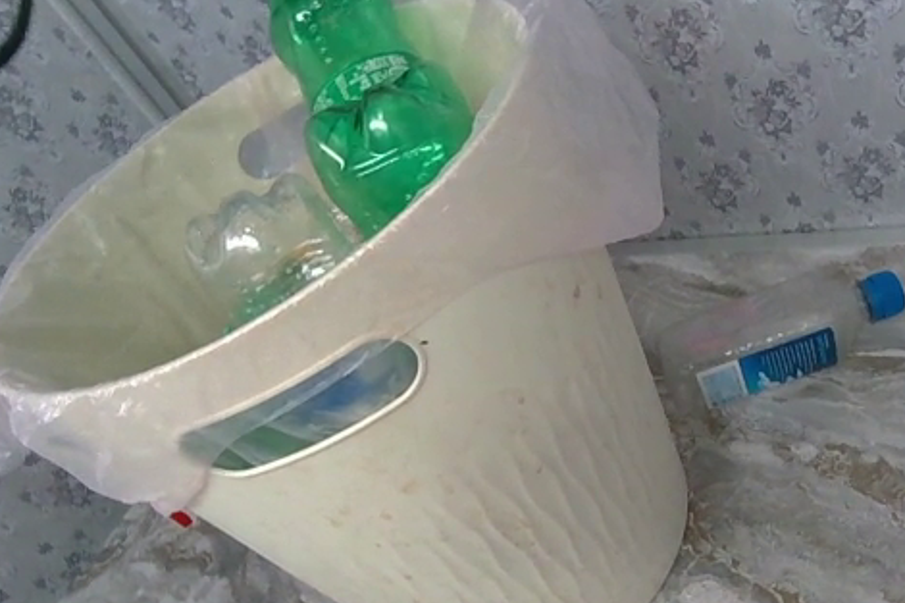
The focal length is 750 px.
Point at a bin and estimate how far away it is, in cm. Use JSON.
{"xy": [493, 517], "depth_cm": 32.5}
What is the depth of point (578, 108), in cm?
28.0
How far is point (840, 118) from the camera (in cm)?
54.3
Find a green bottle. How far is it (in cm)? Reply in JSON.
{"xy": [391, 118], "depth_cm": 31.4}
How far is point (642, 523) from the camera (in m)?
0.407
